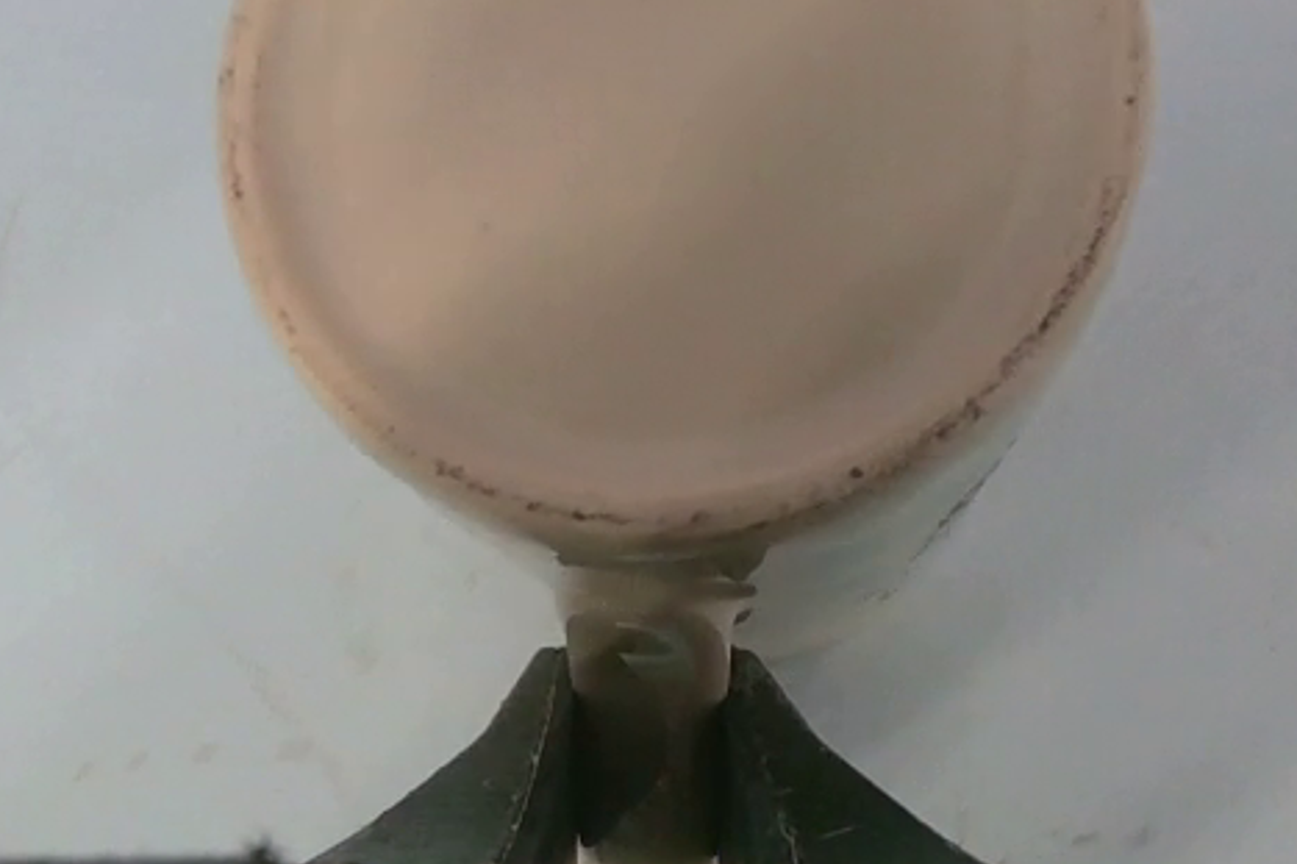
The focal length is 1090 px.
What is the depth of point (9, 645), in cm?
22.8
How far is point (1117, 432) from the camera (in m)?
0.209
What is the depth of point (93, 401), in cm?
23.1
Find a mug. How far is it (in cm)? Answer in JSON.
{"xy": [679, 212], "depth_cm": 8.5}
